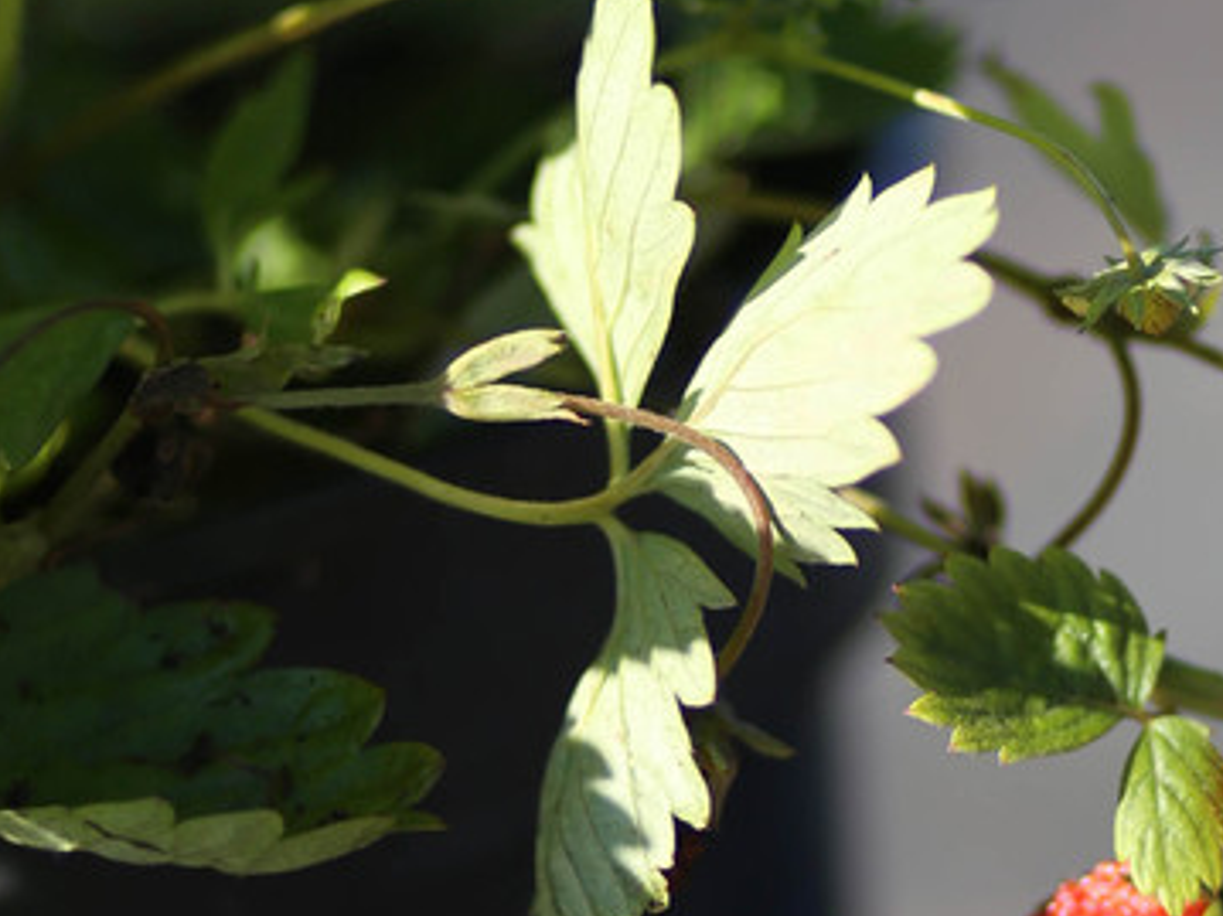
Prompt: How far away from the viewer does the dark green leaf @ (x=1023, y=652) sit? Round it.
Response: 0.22m.

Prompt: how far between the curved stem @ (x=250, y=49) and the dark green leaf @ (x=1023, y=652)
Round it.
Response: 0.08m.

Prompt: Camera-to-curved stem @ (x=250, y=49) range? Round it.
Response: 0.26m.

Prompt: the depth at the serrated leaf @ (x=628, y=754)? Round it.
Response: 0.21m.

